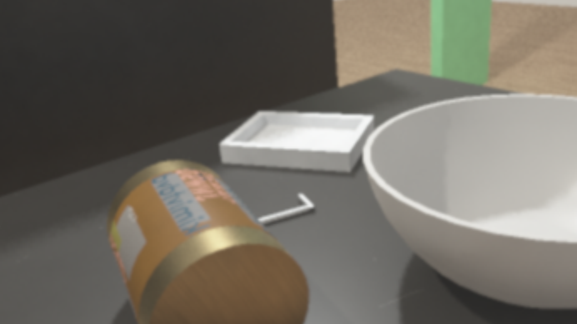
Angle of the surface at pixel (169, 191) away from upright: 82°
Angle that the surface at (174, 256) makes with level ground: 28°
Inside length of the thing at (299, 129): 3.5 in
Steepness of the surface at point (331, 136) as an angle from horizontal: 1°
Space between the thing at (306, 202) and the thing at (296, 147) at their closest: 1.8 in
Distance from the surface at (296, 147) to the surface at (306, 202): 2.6 in
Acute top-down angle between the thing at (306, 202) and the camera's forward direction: 71°
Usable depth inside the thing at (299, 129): 0.4 in
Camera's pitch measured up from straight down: 66°
